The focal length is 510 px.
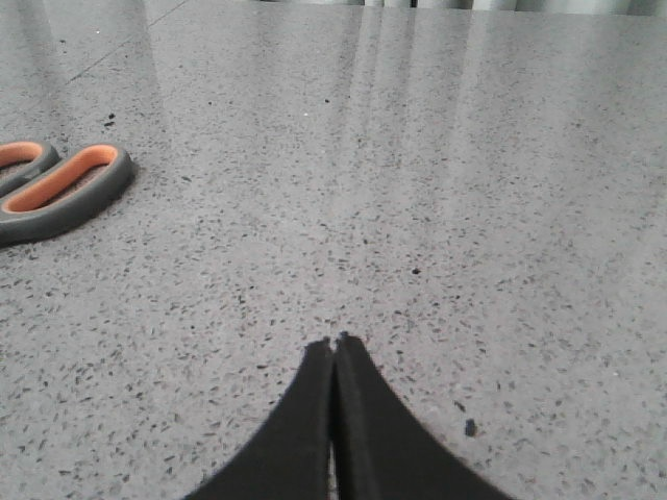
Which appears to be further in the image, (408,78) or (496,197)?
(408,78)

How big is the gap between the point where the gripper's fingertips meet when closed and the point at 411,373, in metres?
0.055

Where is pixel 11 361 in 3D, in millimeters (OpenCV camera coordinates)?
(-106, 40, 168)

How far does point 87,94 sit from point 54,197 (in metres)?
0.133

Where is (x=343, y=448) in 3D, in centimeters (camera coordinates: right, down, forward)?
(0.1, 3.7, 9.2)

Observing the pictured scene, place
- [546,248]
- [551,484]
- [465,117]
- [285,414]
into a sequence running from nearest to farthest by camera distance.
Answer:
1. [285,414]
2. [551,484]
3. [546,248]
4. [465,117]

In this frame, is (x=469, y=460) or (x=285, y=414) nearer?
(x=285, y=414)

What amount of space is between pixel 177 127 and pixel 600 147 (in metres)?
0.247

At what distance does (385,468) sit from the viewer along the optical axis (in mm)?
67

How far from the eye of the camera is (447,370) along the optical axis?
16.7cm

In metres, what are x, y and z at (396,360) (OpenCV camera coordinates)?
(0.020, 0.041, 0.170)

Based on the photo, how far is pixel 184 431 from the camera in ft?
0.489

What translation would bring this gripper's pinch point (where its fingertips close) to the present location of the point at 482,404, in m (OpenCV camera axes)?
(0.044, 0.019, 0.041)

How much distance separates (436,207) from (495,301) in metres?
0.064

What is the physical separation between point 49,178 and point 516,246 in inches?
8.45

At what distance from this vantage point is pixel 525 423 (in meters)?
0.153

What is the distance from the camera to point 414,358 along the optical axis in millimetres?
171

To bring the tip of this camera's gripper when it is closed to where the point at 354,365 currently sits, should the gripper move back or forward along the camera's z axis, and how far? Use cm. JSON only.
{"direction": "back", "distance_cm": 1.9}

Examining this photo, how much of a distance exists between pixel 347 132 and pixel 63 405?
208 mm

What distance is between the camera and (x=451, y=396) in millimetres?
160

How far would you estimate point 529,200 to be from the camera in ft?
0.815

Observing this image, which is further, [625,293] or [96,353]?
[625,293]

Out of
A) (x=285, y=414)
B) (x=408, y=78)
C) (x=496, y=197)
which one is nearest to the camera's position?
(x=285, y=414)

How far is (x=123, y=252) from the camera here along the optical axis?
8.37 inches

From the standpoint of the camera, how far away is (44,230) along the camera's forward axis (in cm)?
21.8

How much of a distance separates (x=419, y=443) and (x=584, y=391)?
0.370 ft

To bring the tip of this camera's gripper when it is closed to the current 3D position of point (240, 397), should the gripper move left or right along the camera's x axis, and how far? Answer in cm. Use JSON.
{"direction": "left", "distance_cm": 3.1}
